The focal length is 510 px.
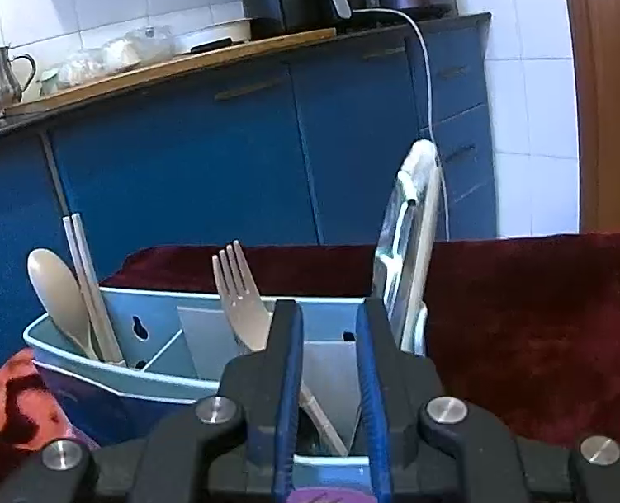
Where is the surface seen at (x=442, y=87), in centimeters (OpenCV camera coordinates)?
(34.9, -42.6, 125.1)

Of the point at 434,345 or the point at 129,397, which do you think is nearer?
the point at 129,397

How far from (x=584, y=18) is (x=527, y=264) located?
105.8 centimetres

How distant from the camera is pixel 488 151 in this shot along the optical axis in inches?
58.11

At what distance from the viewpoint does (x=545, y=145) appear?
1.375 m

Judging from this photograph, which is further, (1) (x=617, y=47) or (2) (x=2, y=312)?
(1) (x=617, y=47)

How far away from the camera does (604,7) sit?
3.394ft

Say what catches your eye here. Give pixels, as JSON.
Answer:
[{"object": "utensil holder", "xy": [125, 364]}]

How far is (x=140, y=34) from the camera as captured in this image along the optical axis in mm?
1068

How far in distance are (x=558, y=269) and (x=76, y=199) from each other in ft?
2.084

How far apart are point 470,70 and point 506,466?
145.1 centimetres

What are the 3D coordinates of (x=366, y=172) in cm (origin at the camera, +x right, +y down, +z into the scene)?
(12.6, -17.4, 111.0)

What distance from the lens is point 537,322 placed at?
0.338 metres

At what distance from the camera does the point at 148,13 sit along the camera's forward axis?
45.86 inches

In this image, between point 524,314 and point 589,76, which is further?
point 589,76

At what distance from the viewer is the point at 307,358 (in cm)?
23.1

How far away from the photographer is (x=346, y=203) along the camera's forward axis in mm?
1081

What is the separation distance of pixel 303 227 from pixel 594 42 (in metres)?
0.914
